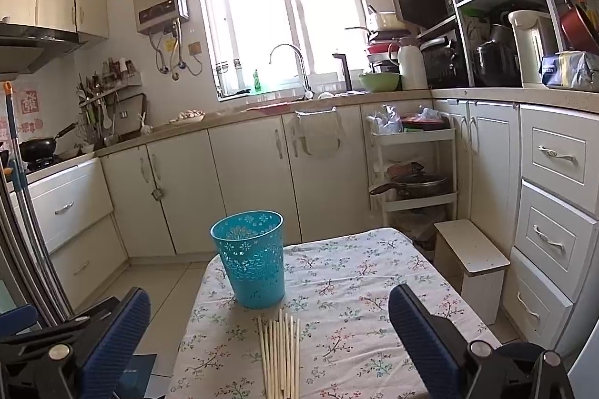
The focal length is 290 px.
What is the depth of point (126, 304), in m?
0.094
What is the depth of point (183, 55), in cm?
176.9
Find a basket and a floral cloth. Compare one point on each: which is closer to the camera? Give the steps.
Basket: at (255, 268), depth ≈ 50.5 cm
Floral cloth: at (360, 386), depth ≈ 32.3 cm
Depths: 32.3 < 50.5
Closer: floral cloth
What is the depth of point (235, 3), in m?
1.657
